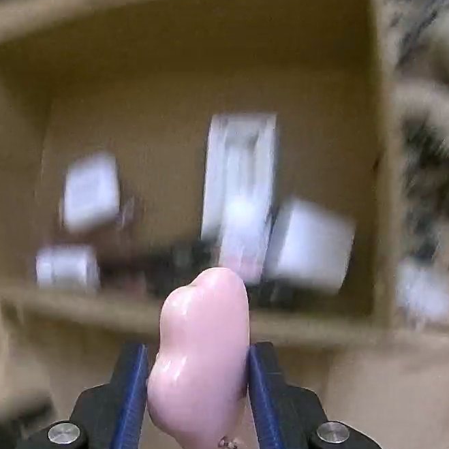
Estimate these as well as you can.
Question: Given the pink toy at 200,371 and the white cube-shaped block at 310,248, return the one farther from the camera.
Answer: The white cube-shaped block is more distant.

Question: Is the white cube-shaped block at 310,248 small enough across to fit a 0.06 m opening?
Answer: Yes

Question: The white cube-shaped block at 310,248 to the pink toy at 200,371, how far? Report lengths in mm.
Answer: I'd say 142 mm.

